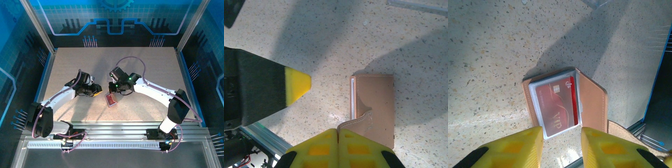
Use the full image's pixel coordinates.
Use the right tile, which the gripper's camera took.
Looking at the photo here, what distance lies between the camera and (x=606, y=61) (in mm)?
292

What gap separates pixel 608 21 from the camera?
0.855 ft

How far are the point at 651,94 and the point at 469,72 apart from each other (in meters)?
0.747

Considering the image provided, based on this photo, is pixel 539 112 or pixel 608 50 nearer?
pixel 539 112

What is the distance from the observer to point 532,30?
16.2 cm

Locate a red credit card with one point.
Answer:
[556, 108]

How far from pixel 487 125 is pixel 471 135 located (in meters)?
0.017

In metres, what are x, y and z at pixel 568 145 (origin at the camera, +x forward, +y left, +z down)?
(0.275, -0.017, 0.124)

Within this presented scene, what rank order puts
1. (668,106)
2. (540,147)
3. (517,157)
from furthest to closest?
(668,106)
(540,147)
(517,157)

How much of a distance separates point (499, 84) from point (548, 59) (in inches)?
2.84

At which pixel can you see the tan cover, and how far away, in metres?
[593,101], 0.148 metres

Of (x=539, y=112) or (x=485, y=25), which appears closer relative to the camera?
(x=485, y=25)

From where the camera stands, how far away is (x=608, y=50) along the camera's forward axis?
286 millimetres

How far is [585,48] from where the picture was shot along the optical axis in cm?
23.5

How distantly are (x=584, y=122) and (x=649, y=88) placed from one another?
536mm

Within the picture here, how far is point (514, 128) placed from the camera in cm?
18.1

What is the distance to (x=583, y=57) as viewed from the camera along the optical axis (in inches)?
9.34

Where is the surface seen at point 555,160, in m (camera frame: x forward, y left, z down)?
(0.259, 0.010, 0.147)

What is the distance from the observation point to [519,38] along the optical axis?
0.507 ft
